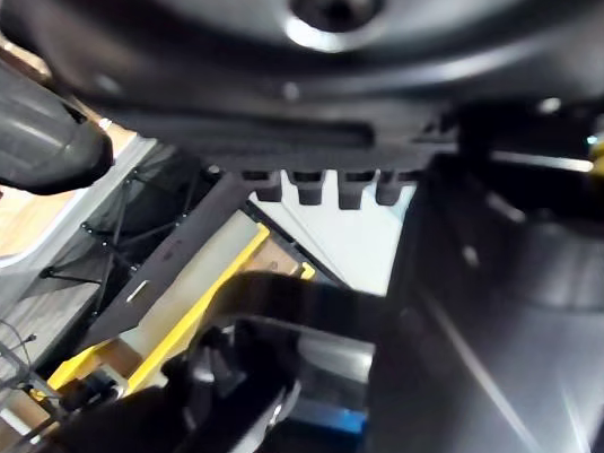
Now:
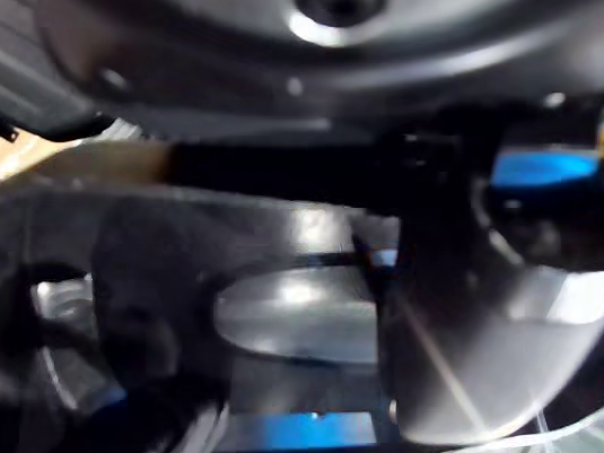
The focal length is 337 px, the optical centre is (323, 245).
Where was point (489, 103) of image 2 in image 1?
on the gripper
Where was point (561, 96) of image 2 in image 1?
on the gripper
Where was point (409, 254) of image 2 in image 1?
on the gripper
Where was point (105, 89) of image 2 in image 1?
on the gripper
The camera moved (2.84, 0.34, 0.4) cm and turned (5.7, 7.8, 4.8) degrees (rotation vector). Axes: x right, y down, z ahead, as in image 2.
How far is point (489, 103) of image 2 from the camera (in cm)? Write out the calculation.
In image 1: it moves with the camera, so can't triangulate
Depth by eye: about 4.7 cm
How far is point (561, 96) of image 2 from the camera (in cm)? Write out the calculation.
In image 1: it moves with the camera, so can't triangulate
Depth by eye: about 4.6 cm
